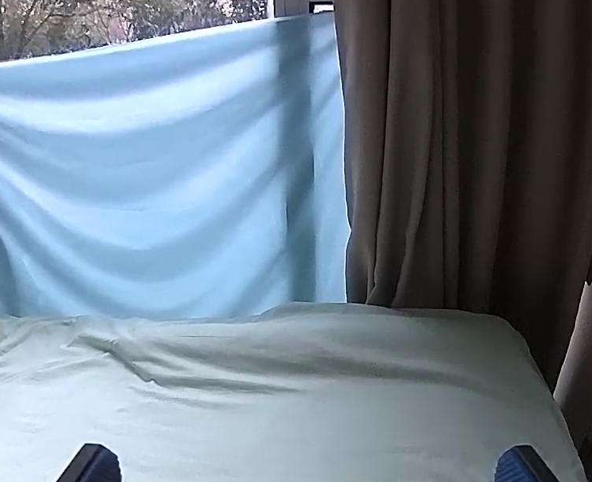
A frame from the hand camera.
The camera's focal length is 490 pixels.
The camera is separated from the point at [18, 296] by 1245 millimetres.
The point at [430, 259] is at a depth of 931 millimetres.
For the point at [314, 105] versus the point at [502, 360], closer to the camera is the point at [502, 360].
The real-world distance between the point at [502, 360] and the point at [436, 116] is approximately 440 millimetres.
Seen from the camera, of the point at [406, 66] and the point at [328, 246] the further one is the point at [328, 246].
The depth at the point at [436, 116] is 820 millimetres.
